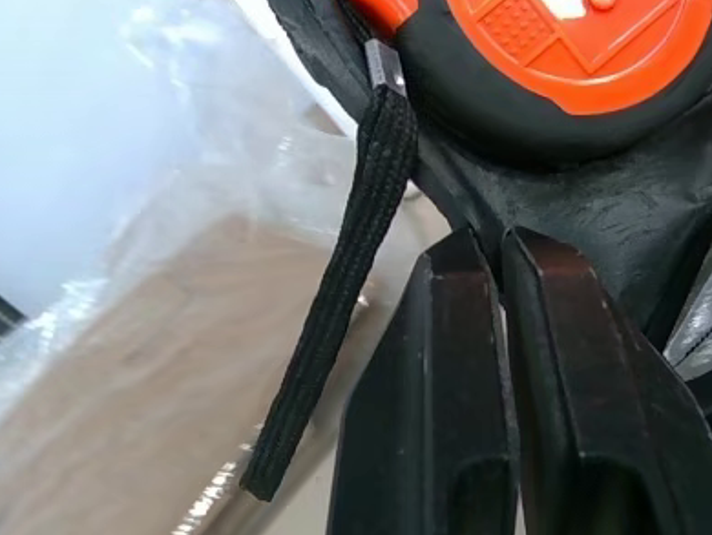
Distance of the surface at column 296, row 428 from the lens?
10.7 cm.
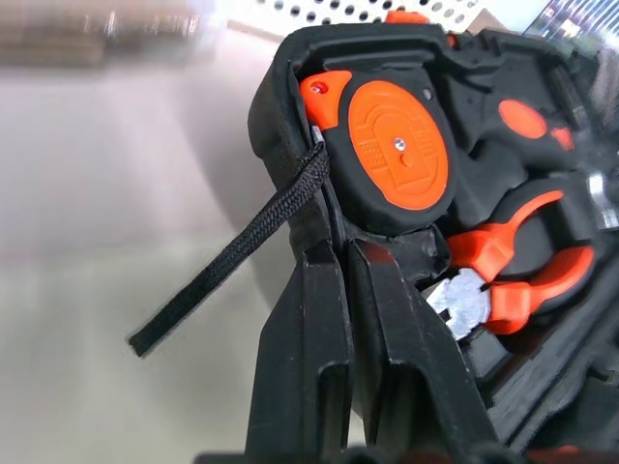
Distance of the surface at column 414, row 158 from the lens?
11.7 cm.
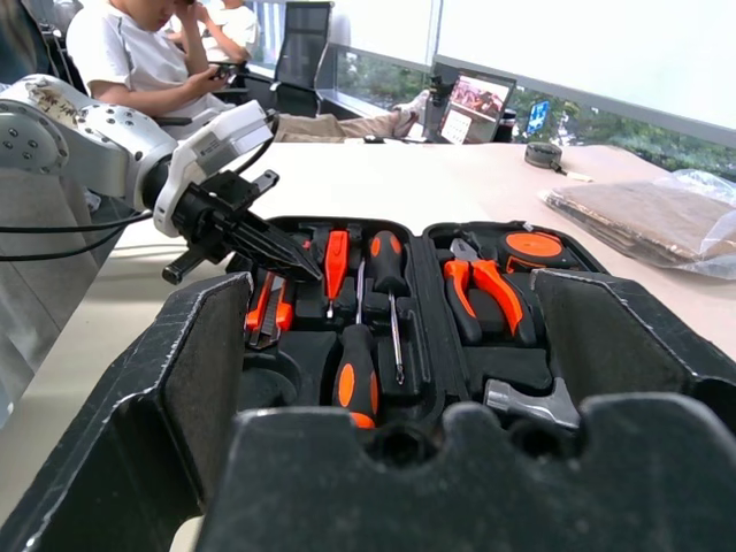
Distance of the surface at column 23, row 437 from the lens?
23.7 cm.
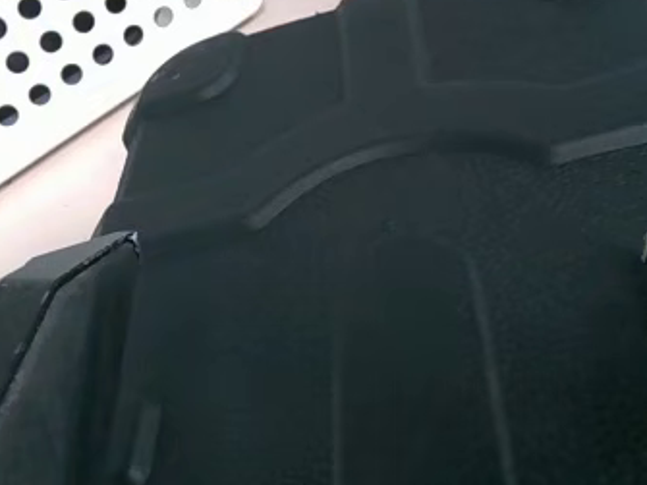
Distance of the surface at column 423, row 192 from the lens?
11.8 cm.
